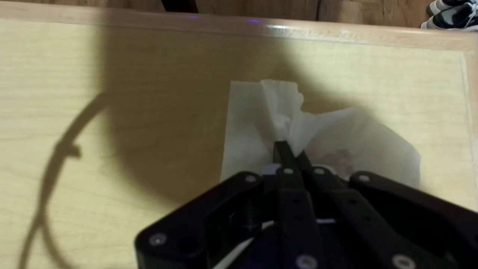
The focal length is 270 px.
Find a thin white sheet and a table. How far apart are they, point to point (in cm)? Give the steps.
Thin white sheet: pixel (359, 141), depth ~ 16.5 cm
Table: pixel (56, 168), depth ~ 18.4 cm
Gap in the image plane ~ 19.6 cm
Depth gap = 18.4 - 16.5 = 1.9 cm
Total distance = sqrt(gap in the image plane**2 + depth gap**2) = sqrt(19.6**2 + 1.9**2) = 19.7 cm
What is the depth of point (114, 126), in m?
0.19
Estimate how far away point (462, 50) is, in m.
0.20
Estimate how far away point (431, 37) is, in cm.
20.0
